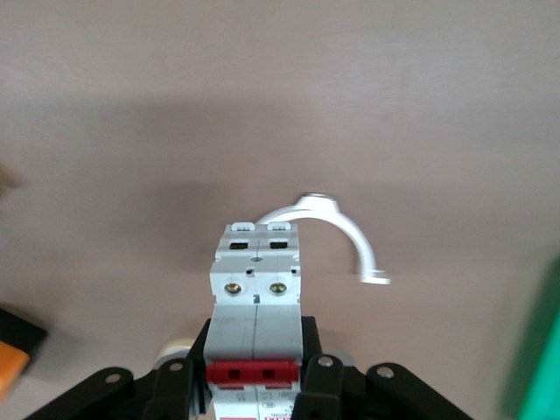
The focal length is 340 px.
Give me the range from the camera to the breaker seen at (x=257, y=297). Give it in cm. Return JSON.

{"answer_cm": 13}

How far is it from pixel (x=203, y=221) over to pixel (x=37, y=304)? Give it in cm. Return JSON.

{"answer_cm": 20}

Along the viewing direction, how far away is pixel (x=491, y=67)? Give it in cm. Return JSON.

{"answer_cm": 27}

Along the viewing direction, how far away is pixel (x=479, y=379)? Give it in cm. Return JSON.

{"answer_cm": 37}

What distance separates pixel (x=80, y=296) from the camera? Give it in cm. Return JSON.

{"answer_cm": 34}

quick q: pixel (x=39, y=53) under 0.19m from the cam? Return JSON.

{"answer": false}

